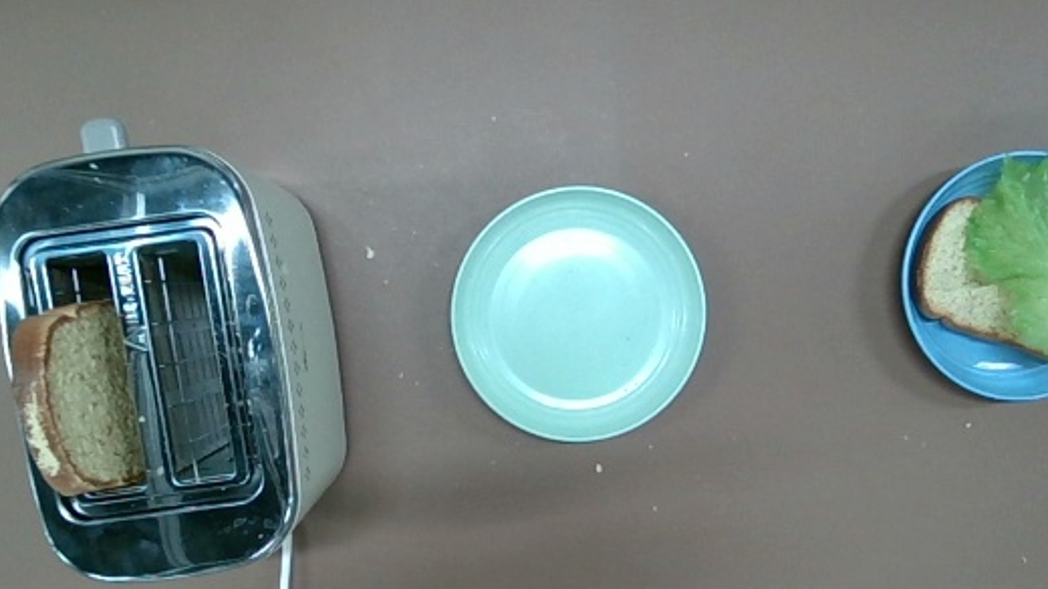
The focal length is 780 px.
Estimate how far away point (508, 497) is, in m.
0.641
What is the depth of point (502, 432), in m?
0.636
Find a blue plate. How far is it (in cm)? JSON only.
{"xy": [998, 372], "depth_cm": 63.2}
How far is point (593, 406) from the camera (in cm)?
62.8
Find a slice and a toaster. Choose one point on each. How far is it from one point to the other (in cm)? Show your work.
Slice: at (71, 382), depth ≈ 41.7 cm
Toaster: at (202, 251), depth ≈ 43.6 cm
Gap across the image ≈ 9.6 cm
Depth gap = 43.6 − 41.7 = 1.9 cm
Distance = √(gap across the image² + depth gap²) = √(9.6² + 1.9²) = 9.8 cm
